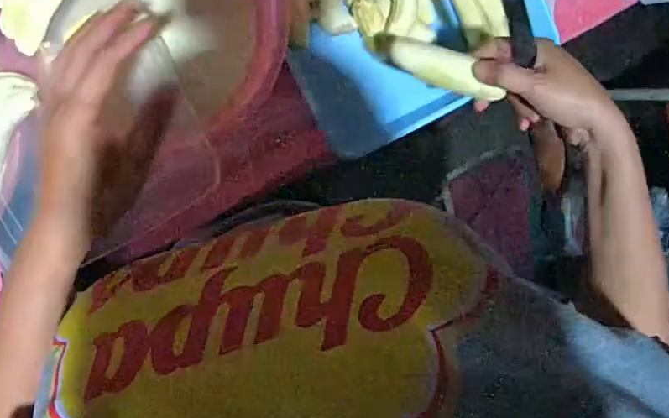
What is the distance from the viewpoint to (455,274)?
22.2cm

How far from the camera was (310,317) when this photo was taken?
0.214 m

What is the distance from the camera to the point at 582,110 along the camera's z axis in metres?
0.352

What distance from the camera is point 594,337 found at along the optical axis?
7.95 inches

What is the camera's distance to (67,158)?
0.827 feet

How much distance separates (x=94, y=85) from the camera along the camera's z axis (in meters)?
0.254

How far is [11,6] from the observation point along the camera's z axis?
0.326 metres

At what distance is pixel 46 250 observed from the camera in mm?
261
